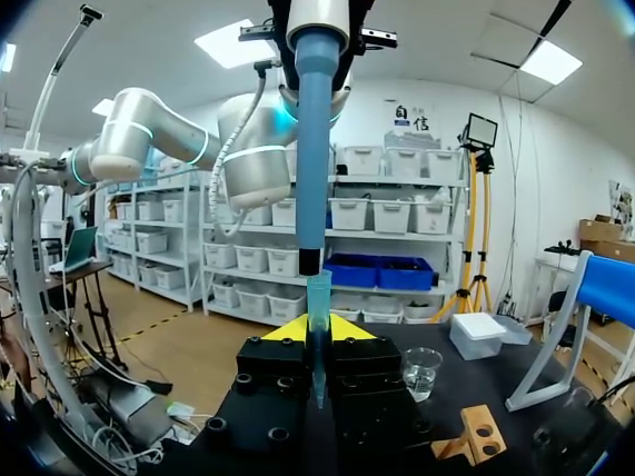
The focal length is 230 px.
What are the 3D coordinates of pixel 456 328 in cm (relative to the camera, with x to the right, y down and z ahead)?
(33.9, 22.5, 47.1)

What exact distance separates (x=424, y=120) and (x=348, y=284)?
1.79 metres

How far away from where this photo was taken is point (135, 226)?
2.48 meters

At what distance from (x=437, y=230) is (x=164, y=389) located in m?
2.16

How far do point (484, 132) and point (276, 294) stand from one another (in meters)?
2.22

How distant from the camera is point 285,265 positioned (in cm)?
192.9

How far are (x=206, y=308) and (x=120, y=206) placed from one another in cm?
220.7

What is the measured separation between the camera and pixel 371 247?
225.4cm

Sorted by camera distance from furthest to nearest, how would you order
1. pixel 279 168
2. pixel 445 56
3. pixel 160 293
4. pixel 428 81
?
pixel 160 293 > pixel 428 81 > pixel 445 56 > pixel 279 168

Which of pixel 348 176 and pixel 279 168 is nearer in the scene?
pixel 279 168

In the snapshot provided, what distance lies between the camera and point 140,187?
97.57 inches

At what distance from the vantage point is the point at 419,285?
1609mm

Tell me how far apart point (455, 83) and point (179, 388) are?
3.67m

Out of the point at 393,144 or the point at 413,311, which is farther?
the point at 393,144

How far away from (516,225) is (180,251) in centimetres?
406.6

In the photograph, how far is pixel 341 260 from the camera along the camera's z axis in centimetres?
217.1

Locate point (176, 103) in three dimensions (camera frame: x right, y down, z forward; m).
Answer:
(-2.057, -1.915, 2.533)

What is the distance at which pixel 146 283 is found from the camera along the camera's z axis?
250.4 cm

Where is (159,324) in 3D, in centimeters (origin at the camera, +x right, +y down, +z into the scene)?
(-154.0, 85.2, 180.2)

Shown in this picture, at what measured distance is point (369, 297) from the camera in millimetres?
2045

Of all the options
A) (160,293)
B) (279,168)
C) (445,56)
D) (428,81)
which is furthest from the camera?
(160,293)

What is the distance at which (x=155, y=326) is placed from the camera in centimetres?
174.1

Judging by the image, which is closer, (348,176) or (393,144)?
(348,176)
